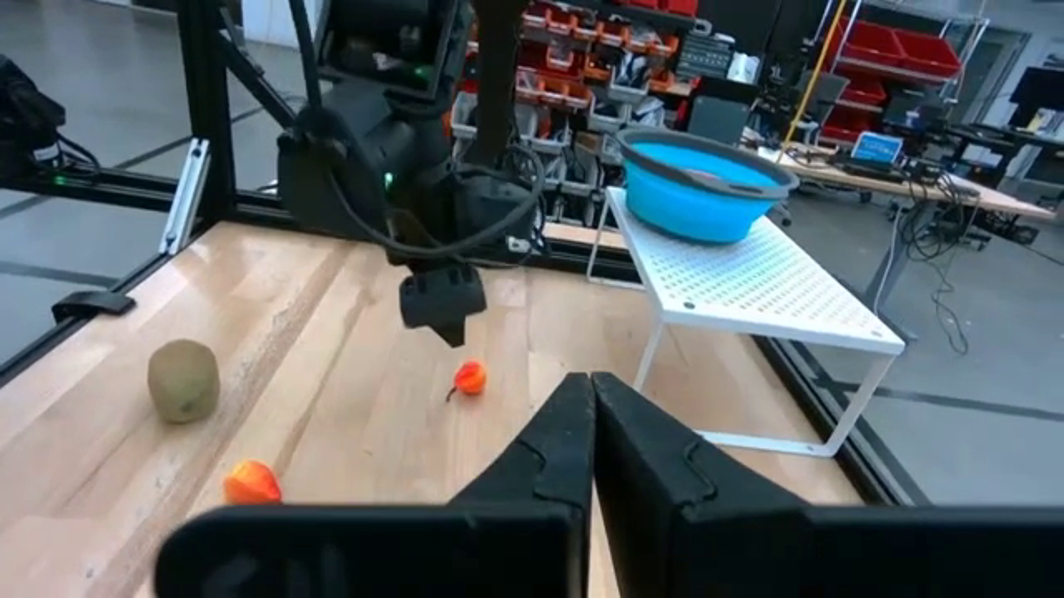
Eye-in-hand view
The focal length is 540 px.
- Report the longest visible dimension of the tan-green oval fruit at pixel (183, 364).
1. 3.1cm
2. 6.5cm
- 2. 6.5cm
